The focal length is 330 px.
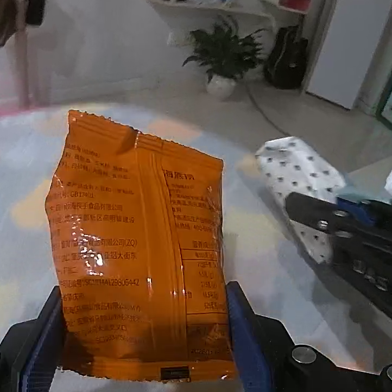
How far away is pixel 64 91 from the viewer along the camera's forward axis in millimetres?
1681

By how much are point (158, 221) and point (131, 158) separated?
29mm

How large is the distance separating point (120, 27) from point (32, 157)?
164.9cm

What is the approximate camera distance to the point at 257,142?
1.834 m

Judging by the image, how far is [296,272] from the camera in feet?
0.765

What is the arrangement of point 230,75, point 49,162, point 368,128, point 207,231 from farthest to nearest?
point 368,128
point 230,75
point 49,162
point 207,231

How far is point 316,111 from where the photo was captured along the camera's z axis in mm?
2414

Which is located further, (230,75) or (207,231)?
(230,75)

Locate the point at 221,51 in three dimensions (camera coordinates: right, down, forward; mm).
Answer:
(171, -847, 1842)

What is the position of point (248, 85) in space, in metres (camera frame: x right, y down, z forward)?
(0.410, -0.819, 2.391)

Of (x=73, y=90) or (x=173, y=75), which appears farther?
(x=173, y=75)

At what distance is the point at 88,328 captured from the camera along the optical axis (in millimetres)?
95

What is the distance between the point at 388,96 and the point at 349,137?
3.198 feet

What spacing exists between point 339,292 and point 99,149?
0.664 ft

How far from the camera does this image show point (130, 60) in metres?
1.790

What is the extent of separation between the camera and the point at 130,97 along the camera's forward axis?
1.859 m

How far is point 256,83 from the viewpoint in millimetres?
2476

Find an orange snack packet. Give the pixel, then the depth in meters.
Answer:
(140, 251), 0.107 meters
